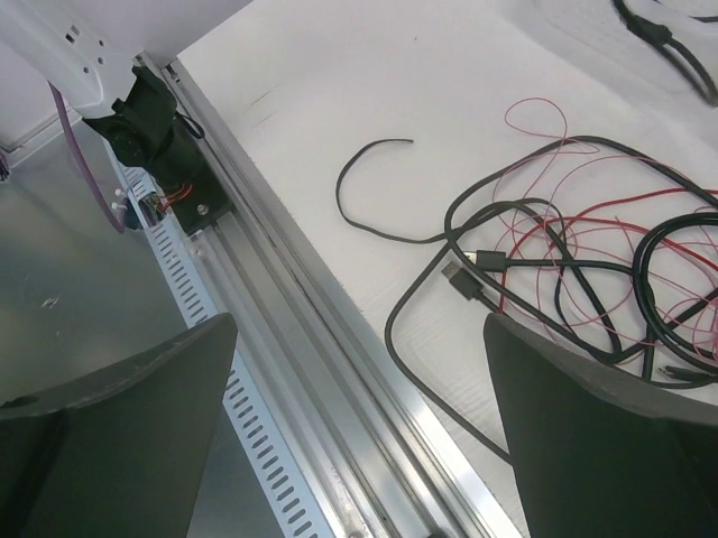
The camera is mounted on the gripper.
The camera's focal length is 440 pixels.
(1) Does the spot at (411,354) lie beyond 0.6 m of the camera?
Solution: No
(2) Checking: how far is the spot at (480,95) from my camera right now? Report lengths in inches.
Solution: About 20.0 in
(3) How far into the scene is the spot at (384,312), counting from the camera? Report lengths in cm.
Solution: About 43.6 cm
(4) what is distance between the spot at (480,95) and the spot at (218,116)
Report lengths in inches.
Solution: About 14.3 in
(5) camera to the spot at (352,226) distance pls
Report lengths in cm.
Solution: About 48.5 cm
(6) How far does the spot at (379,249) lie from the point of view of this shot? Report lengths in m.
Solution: About 0.465 m
